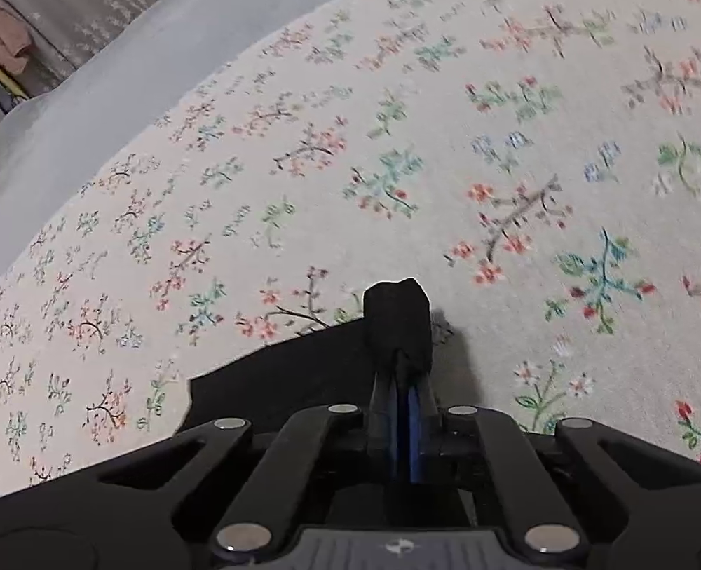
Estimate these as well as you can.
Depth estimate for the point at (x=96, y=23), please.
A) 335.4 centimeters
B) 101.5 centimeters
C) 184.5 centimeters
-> C)
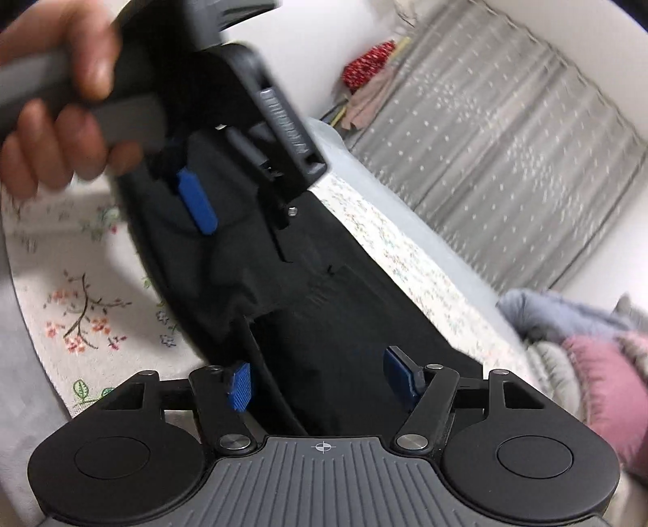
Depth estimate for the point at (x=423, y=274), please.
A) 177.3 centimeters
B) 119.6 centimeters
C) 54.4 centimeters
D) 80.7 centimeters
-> C)
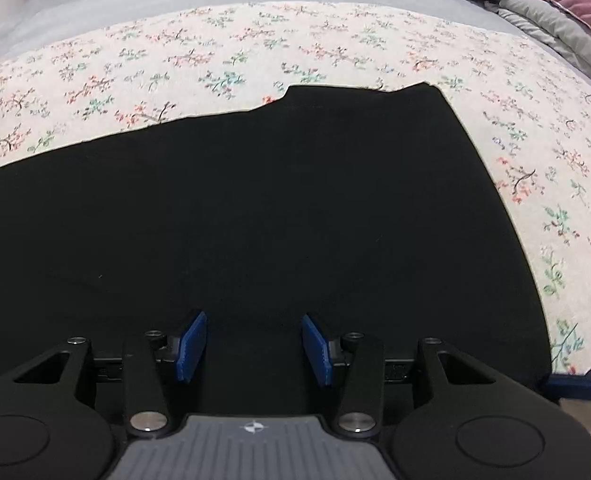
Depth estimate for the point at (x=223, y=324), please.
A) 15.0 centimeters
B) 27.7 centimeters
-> A)
